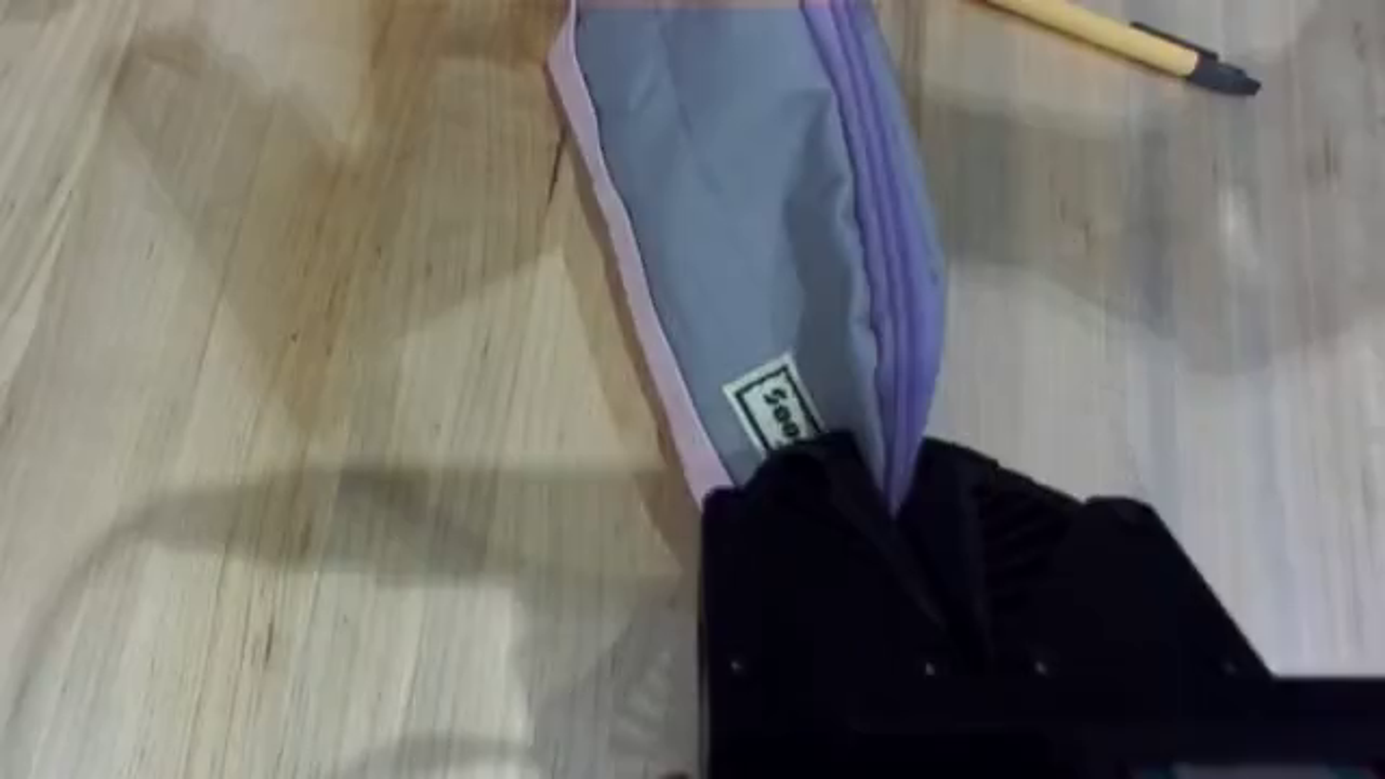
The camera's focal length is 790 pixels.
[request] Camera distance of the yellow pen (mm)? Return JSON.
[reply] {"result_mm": 337}
